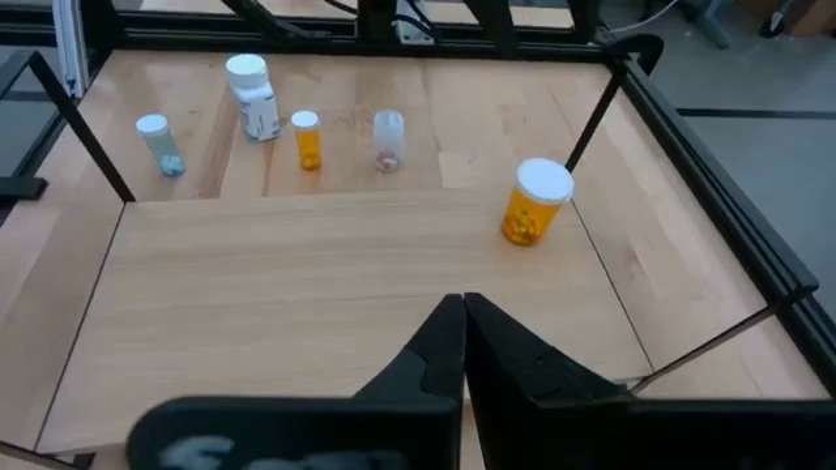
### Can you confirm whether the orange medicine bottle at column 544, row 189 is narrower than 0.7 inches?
no

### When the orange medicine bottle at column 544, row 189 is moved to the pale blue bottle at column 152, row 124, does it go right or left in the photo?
left

